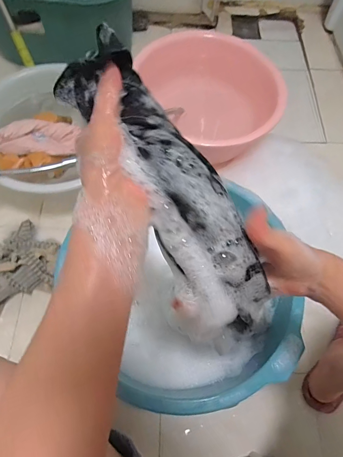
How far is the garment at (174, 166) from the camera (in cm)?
27.3
